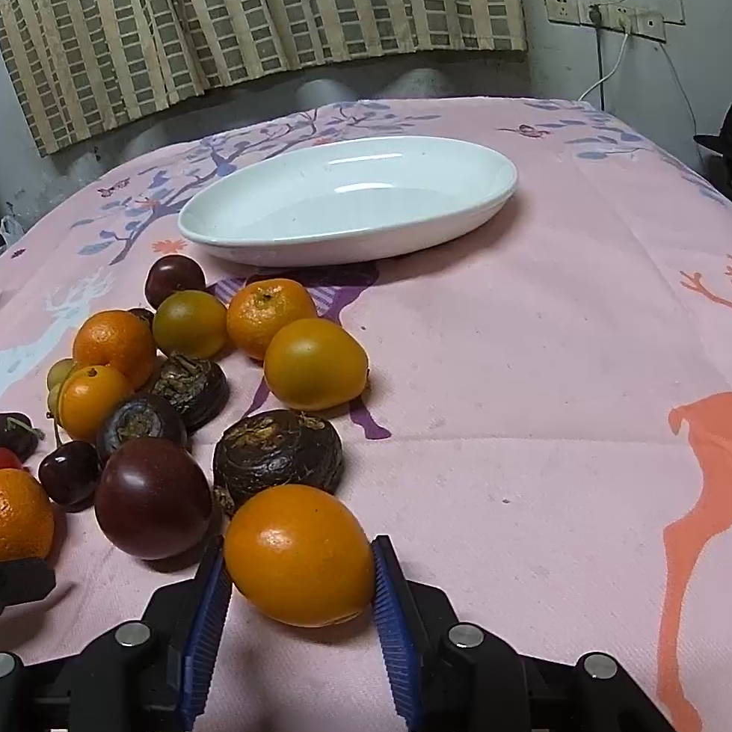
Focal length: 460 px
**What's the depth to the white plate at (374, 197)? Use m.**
0.331 m

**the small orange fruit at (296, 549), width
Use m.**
0.035 m

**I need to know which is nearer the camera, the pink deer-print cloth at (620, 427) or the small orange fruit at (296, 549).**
The small orange fruit

